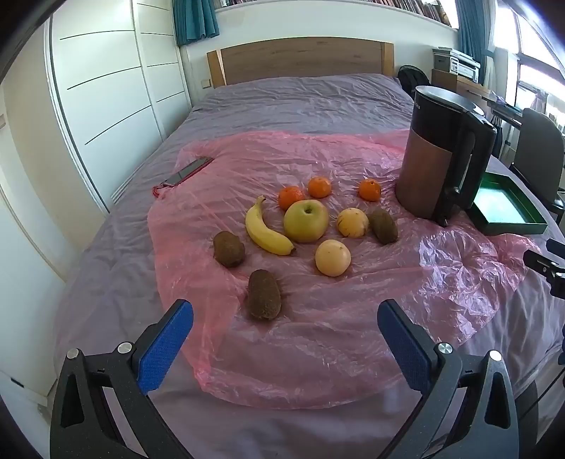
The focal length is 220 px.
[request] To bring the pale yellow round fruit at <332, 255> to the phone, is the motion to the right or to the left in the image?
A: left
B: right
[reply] A: left
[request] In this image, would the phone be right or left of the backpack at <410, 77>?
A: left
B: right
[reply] A: left
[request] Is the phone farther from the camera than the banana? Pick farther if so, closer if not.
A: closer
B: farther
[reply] B: farther
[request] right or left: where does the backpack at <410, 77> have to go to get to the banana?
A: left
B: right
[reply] A: left
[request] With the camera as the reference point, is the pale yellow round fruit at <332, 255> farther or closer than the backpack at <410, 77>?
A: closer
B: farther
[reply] A: closer
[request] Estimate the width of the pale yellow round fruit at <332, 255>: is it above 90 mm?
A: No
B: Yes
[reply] A: No
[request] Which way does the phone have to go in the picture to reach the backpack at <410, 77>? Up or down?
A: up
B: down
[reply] A: up
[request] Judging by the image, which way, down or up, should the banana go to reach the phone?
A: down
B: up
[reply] B: up
